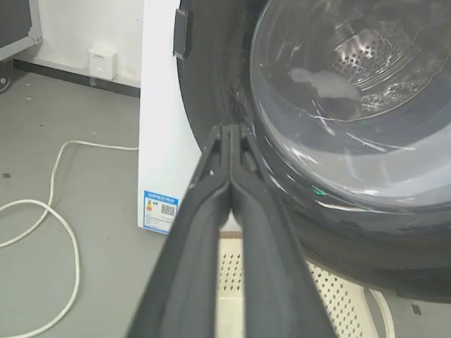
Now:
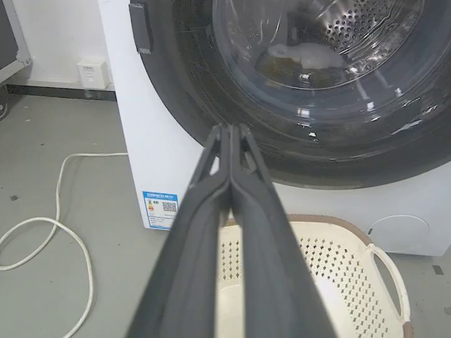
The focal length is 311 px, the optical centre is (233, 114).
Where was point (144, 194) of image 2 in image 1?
[145, 193]
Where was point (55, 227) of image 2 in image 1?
[46, 212]
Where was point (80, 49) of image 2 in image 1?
[94, 37]
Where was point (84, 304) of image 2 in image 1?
[68, 295]
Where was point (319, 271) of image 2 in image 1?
hidden
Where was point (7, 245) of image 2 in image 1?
out of view
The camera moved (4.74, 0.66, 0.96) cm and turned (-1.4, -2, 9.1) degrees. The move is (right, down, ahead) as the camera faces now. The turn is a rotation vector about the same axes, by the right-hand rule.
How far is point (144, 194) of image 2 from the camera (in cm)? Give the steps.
In image 1: (145, 193)
Lens distortion: small
Without the rotation = (145, 193) rotated by (1.4, 2, -9.1) degrees = (170, 196)
Disparity in x = 170 - 144 = 26 px
Pixels from centre = 170 - 233 = -63 px
Depth = (focal length · move right - pixels from centre · move ahead) / disparity = (311 · 4.74 - (-63) · 0.96) / 26 = (1474.14 - (-60.48)) / 26 = 1534.62 / 26 = 59.0 cm
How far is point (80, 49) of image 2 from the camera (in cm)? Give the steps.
In image 1: (94, 37)
Lens distortion: small
Without the rotation = (94, 37) rotated by (1.4, 2, -9.1) degrees = (95, 52)
Disparity in x = 95 - 80 = 15 px
Pixels from centre = 95 - 233 = -138 px
Depth = (focal length · move right - pixels from centre · move ahead) / disparity = (311 · 4.74 - (-138) · 0.96) / 15 = (1474.14 - (-132.48)) / 15 = 1606.62 / 15 = 107.1 cm
